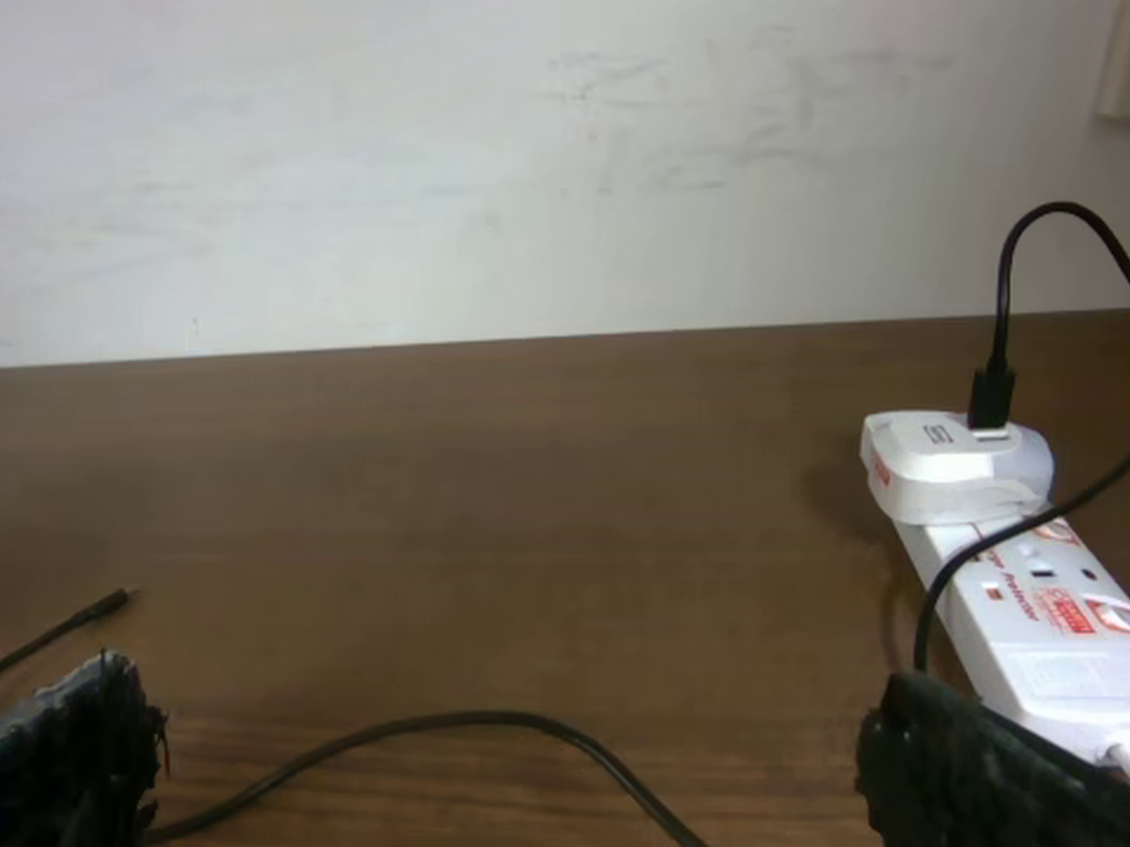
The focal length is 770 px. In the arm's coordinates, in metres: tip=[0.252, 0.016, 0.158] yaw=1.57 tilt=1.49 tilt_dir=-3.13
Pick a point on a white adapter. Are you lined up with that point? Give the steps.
White adapter: pixel (954, 474)
Going straight down, the gripper lands: below the image
Error right in the image ≈ 0.175 m
Error up in the image ≈ 0.211 m
Image right, in the arm's axes = (cos(yaw), sin(yaw)) = (cos(1.57), sin(1.57)) = (0.001, 1.000)
Image up, in the arm's axes = (-sin(yaw), cos(yaw)) = (-1.000, 0.001)
Move = error right × image right + error up × image up = 0.175 × (0.001, 1.000) + 0.211 × (-1.000, 0.001) = (-0.211, 0.175) m
Goal = tip + move = (0.252, 0.016) + (-0.211, 0.175) = (0.041, 0.191) m
Distance to move = √((-0.211)² + 0.175²) = 0.274 m
Lined up (within 0.02 m)? 0.274 ≥ 0.02, so no
